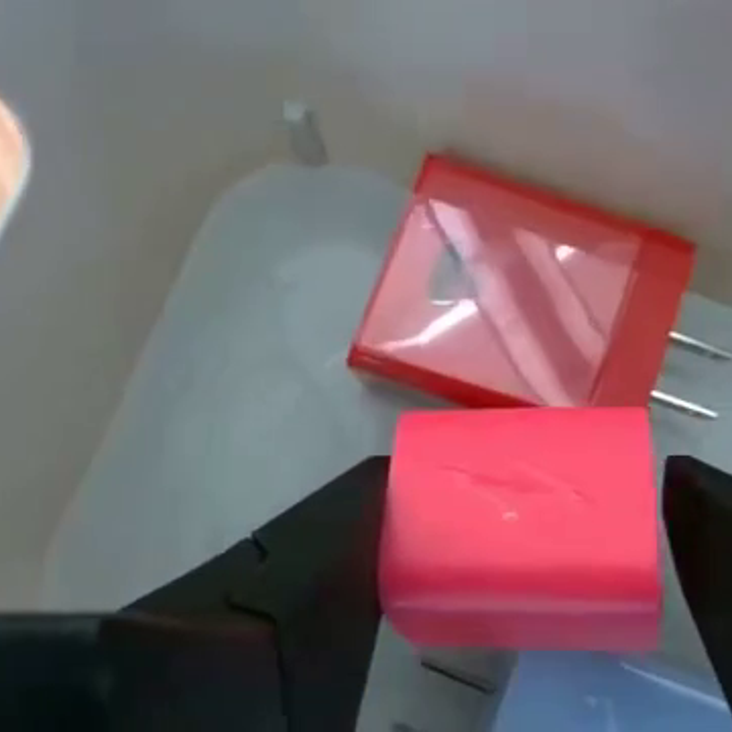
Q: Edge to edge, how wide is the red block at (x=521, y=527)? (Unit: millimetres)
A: Approx. 37 millimetres
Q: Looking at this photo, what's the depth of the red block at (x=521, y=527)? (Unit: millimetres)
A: Approx. 88 millimetres
